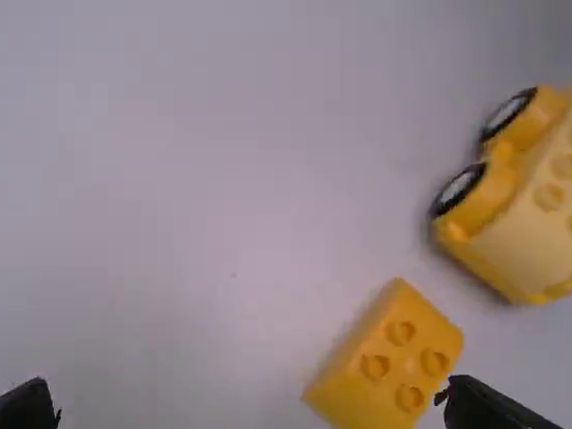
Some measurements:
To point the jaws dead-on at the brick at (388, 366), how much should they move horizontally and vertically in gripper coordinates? It's 4.9 cm to the right and 2.7 cm down in the gripper's frame.
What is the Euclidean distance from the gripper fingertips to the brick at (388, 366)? About 6.9 cm from the brick at (388, 366).
